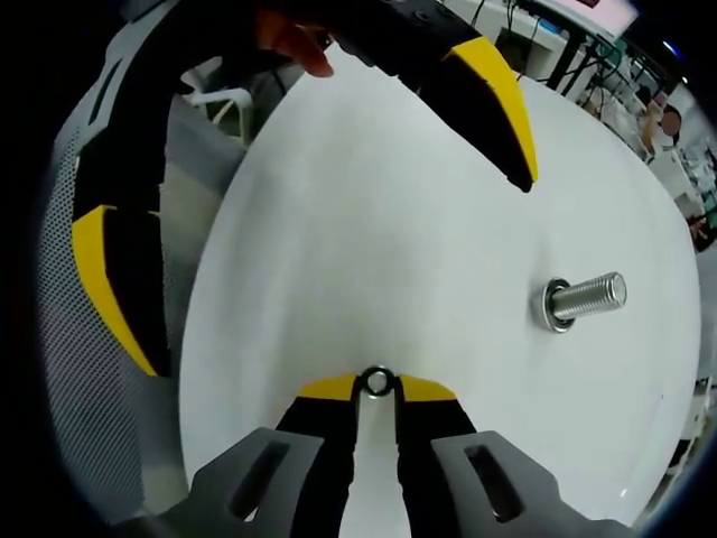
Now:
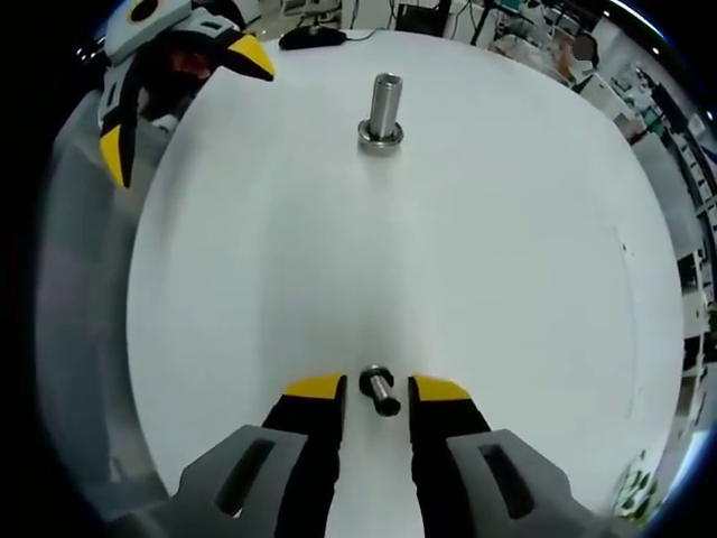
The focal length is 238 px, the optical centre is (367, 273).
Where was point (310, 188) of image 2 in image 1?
[469, 369]
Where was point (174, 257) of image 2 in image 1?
[258, 394]
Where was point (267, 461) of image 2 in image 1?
on the gripper
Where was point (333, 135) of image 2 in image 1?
[504, 278]
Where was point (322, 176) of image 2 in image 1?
[484, 352]
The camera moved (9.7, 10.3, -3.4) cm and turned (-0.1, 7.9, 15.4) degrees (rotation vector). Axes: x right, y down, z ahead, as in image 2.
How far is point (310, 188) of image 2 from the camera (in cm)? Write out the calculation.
In image 1: (469, 369)
Lens distortion: too large to triangulate
Estimated depth: about 16.5 cm
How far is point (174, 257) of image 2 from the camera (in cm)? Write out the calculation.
In image 1: (258, 394)
Lens distortion: too large to triangulate
Estimated depth: about 14.5 cm
